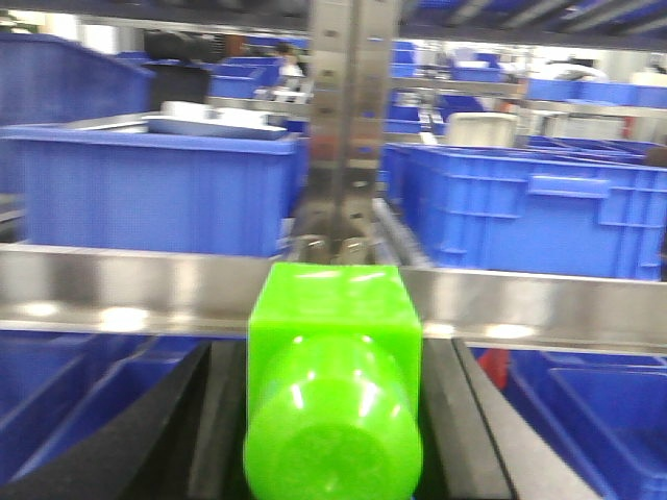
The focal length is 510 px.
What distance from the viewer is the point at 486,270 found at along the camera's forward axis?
657 millimetres

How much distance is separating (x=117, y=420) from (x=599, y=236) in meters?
0.734

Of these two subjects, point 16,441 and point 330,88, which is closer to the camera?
point 330,88

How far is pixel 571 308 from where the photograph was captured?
0.665 meters

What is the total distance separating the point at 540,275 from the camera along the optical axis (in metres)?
0.659

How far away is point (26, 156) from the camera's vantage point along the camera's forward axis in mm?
633

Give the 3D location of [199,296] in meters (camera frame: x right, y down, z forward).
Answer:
(-0.152, 0.087, 0.644)

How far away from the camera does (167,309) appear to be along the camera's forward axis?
0.640m

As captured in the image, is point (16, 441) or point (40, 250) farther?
point (16, 441)

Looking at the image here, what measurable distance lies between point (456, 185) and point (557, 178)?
0.131 metres

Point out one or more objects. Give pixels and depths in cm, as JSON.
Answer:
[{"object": "green block", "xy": [334, 333], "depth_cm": 9.2}]

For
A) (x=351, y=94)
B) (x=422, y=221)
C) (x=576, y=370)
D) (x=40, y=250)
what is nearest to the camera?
(x=40, y=250)

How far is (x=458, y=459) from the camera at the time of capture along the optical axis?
0.076 metres

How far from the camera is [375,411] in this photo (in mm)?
81

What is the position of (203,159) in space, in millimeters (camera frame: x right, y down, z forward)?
(-143, -81, 626)

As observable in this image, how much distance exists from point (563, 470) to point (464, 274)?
59.9 centimetres

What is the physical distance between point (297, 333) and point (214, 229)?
574 mm

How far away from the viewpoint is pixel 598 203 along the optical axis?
0.685 m
